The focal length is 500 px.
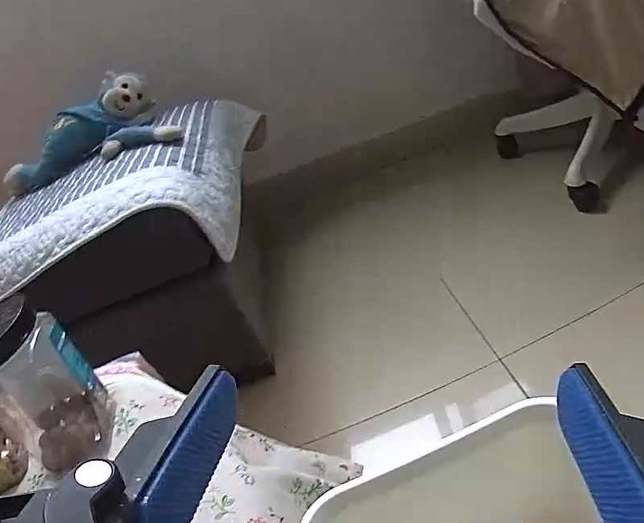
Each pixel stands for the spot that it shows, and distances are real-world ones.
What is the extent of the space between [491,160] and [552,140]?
17.1 cm

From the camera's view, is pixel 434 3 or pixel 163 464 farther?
pixel 434 3

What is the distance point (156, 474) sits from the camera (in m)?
0.08

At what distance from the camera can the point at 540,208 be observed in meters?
0.95

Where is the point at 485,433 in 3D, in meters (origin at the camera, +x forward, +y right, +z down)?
(0.330, 0.113, 0.125)

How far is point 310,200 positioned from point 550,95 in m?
0.72

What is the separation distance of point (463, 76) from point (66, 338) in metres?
1.18

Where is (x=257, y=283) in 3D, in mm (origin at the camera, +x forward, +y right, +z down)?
(940, -122, 41)

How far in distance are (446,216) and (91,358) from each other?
0.76 metres

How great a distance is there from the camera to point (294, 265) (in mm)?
1094

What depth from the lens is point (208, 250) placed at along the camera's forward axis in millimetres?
680

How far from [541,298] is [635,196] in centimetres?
35.1

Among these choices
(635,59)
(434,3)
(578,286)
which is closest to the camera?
(635,59)

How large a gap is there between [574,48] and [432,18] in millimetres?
608

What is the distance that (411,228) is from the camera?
105.7 cm

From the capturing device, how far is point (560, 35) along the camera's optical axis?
0.64 meters

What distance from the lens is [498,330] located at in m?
0.75

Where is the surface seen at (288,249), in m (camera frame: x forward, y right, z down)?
(1.161, -0.078, -0.028)

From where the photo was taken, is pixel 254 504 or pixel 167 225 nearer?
pixel 254 504

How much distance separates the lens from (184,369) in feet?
2.60

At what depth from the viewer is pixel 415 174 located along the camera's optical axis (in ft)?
4.07

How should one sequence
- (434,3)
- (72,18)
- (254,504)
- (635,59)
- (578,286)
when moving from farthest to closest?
1. (434,3)
2. (72,18)
3. (578,286)
4. (635,59)
5. (254,504)
